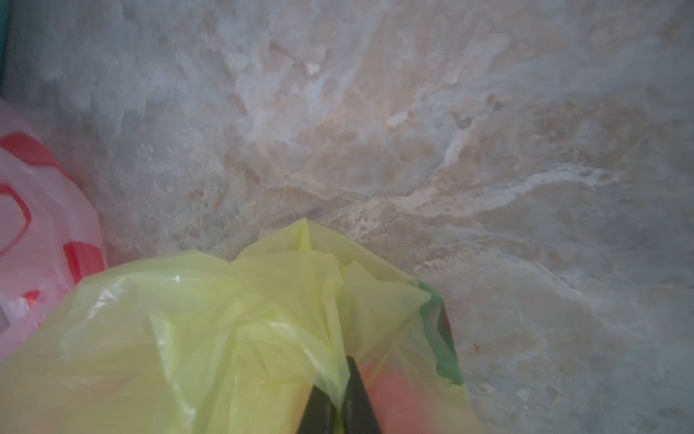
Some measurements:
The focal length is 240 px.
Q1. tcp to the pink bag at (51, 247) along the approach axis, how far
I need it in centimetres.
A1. 8.1

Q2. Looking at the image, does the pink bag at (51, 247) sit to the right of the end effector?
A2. no

